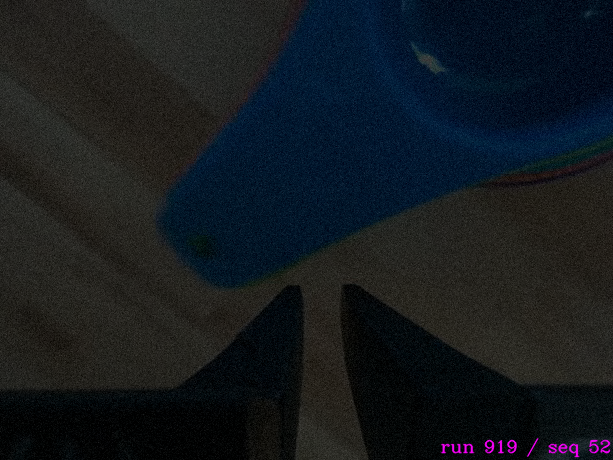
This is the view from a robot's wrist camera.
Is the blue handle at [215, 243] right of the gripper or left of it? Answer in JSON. {"estimate": "left"}
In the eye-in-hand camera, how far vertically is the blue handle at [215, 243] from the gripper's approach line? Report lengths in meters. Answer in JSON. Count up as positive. {"up_m": 0.016}
